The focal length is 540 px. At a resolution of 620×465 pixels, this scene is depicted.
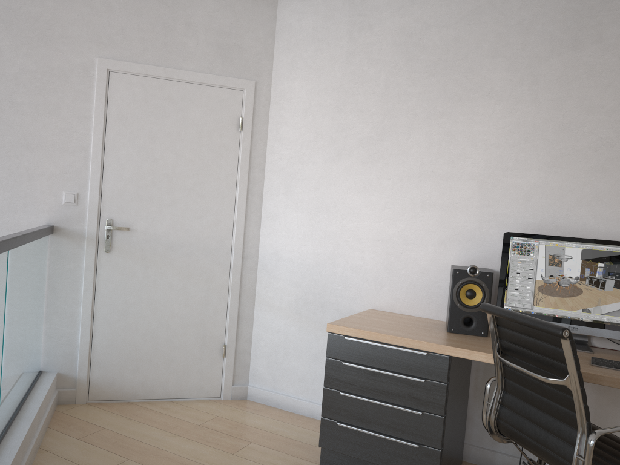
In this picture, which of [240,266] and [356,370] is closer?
[356,370]

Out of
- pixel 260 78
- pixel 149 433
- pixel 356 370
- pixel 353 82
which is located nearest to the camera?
pixel 356 370

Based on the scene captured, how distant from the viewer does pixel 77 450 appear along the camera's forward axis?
8.98 ft

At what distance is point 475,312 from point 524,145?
93 centimetres

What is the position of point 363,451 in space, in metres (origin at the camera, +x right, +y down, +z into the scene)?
(0.26, 1.07, 2.62)

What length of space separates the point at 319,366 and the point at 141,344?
1.15 metres

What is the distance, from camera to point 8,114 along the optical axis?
123 inches

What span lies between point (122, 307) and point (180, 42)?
1.72 m

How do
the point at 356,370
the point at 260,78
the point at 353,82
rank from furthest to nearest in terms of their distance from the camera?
the point at 260,78 → the point at 353,82 → the point at 356,370

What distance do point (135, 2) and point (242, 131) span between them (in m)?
1.00

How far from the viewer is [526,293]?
2.67m

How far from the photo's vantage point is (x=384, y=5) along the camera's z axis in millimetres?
3205

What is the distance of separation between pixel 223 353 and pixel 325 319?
0.75 metres

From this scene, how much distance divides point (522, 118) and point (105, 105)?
2.42 metres

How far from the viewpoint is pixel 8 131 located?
3.14 meters

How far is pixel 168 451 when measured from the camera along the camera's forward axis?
9.19 feet

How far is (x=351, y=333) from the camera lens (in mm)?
2654

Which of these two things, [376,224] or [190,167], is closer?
[376,224]

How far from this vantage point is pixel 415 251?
3114mm

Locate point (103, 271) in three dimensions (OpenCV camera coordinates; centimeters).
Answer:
(-129, 24, 334)

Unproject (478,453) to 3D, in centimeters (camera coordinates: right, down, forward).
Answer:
(92, 121, 293)

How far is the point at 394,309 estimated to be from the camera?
3.17 meters
